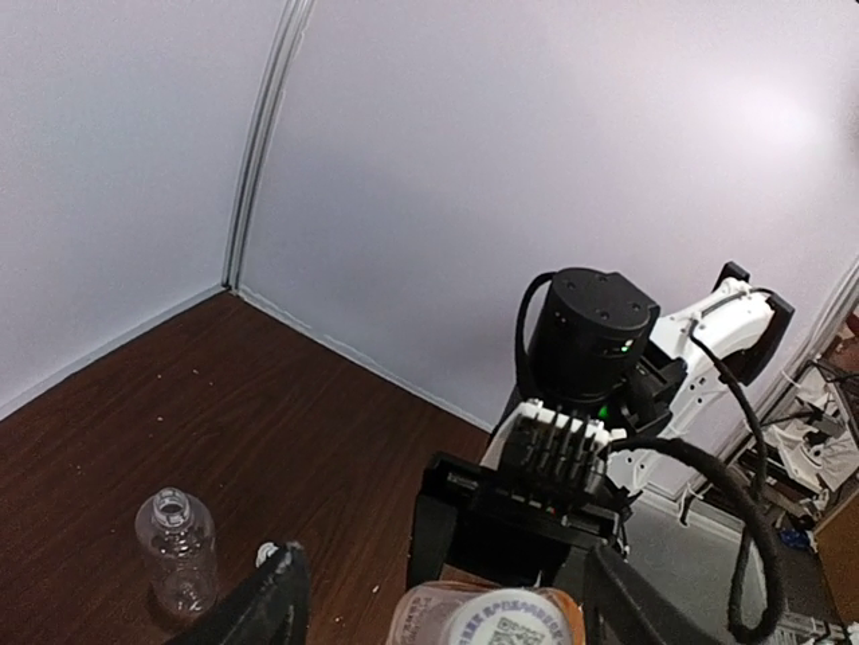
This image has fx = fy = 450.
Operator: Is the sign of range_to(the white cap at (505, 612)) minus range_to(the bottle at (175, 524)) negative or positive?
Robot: Negative.
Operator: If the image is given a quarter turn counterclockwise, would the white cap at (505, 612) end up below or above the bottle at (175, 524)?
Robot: Above.
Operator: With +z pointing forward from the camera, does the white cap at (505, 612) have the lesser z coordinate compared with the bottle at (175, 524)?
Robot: Yes.
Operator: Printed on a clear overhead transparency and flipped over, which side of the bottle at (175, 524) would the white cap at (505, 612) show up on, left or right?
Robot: Left.
